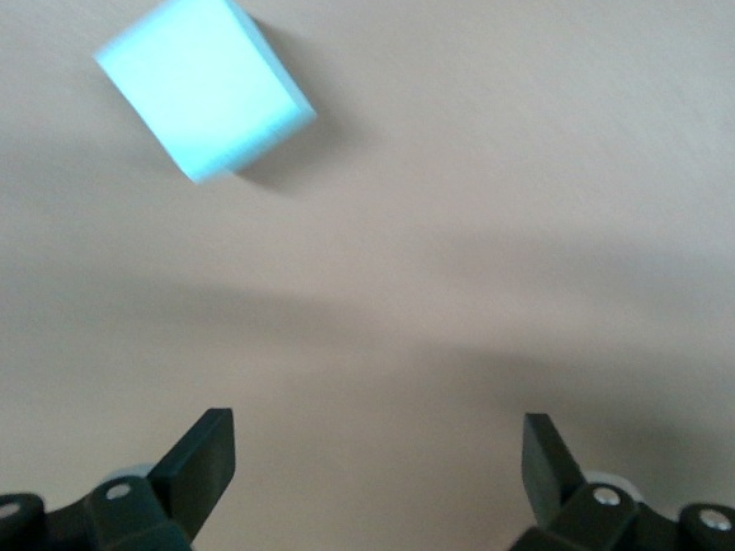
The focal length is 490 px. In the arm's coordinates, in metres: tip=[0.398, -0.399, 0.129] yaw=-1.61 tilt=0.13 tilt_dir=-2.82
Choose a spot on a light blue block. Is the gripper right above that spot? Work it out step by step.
Light blue block: pixel (196, 67)
Going straight down, the gripper lands at: (382, 307)
Gap right in the picture ≈ -0.075 m
Gap up in the picture ≈ 0.129 m
Picture right, in the arm's axes = (cos(yaw), sin(yaw)) = (cos(-1.61), sin(-1.61)) = (-0.039, -0.999)
Picture up, in the arm's axes = (-sin(yaw), cos(yaw)) = (0.999, -0.039)
Move = gap right × picture right + gap up × picture up = -0.075 × (-0.039, -0.999) + 0.129 × (0.999, -0.039) = (0.132, 0.070) m
New position = tip + move = (0.398, -0.399) + (0.132, 0.070) = (0.530, -0.329) m
Length of the move = √(0.132² + 0.070²) = 0.149 m
Lined up (within 0.02 m)? 0.149 ≥ 0.02, so no
